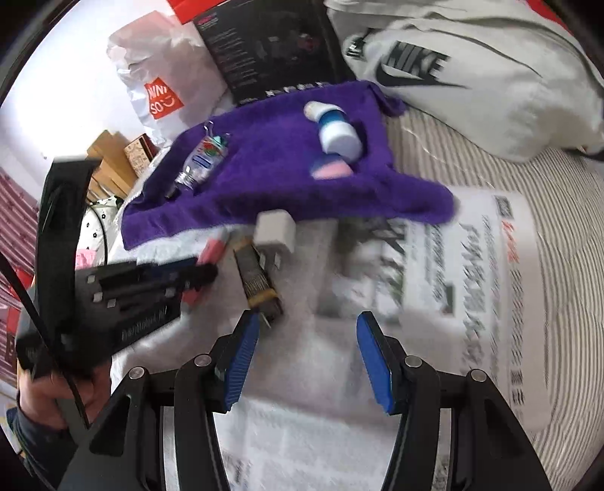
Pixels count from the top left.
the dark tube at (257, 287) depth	6.7 inches
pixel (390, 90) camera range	9.5 inches
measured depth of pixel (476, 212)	5.8 inches
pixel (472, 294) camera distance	5.0 inches
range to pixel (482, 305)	4.7 inches
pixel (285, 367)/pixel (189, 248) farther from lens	Pixel (189, 248)
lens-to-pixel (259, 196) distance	7.3 inches
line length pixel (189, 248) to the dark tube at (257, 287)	4.5 inches
